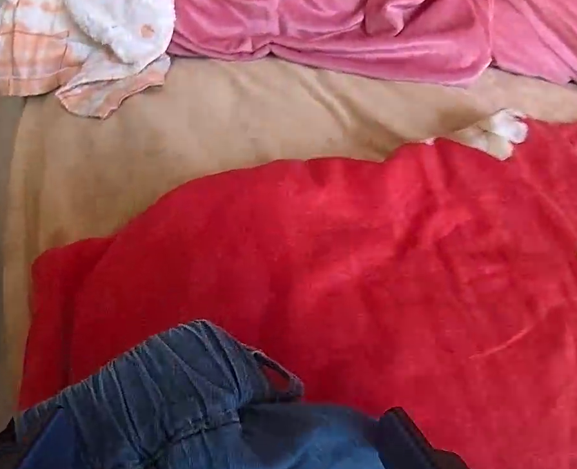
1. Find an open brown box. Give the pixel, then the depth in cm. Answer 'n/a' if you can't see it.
n/a
2. Depth ordering question: point <99, 66> in front of point <217, 312> relative to the camera? Reply YES or NO.
NO
3. Between point <117, 400> and point <60, 452>, what's the distance (cm)?
around 2.4 centimetres
4. Point to a red blanket. Answer 'n/a' if you can't see it.
<391, 293>
